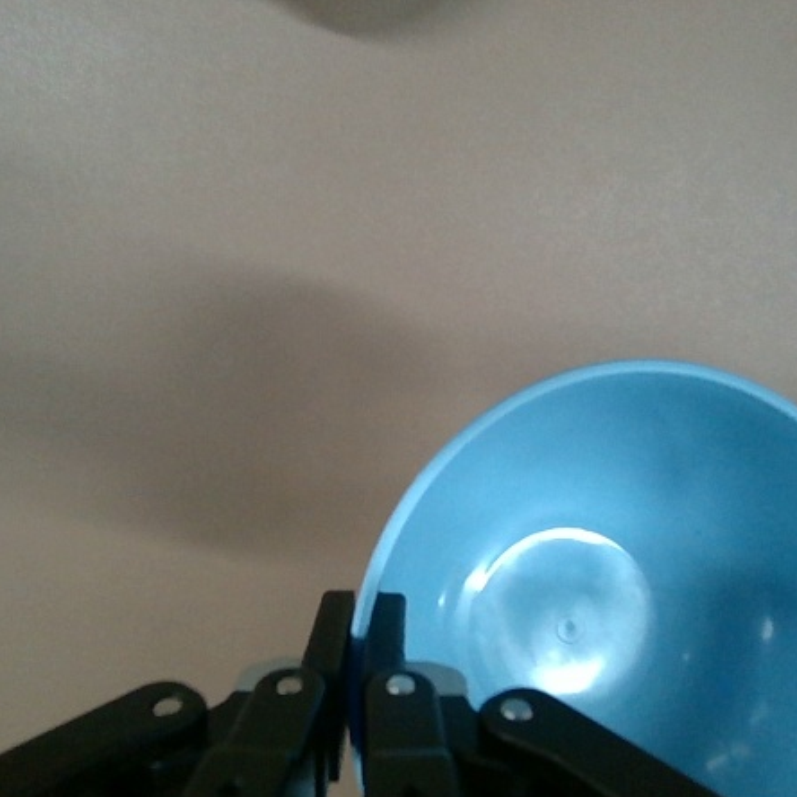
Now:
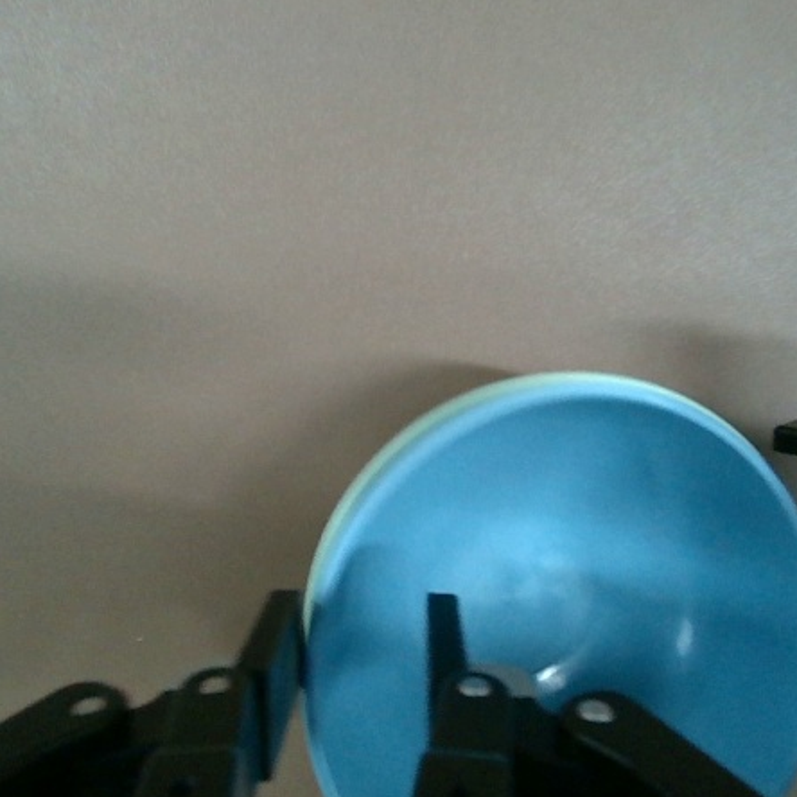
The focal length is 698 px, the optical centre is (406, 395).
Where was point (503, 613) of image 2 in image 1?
hidden
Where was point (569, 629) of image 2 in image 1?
hidden
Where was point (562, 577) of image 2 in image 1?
hidden
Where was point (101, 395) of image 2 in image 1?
hidden
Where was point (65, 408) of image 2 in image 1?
hidden
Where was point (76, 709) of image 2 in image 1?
on the gripper
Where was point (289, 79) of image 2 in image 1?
hidden
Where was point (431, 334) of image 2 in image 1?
hidden
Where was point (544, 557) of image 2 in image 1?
hidden
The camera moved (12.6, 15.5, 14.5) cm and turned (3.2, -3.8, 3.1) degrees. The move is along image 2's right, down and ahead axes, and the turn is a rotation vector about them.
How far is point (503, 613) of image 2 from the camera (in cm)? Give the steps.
Same point in image 1: hidden, so can't triangulate
Depth by eye ≈ 20.5 cm
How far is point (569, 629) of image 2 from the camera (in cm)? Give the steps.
Same point in image 1: hidden, so can't triangulate
Depth by eye ≈ 20.7 cm
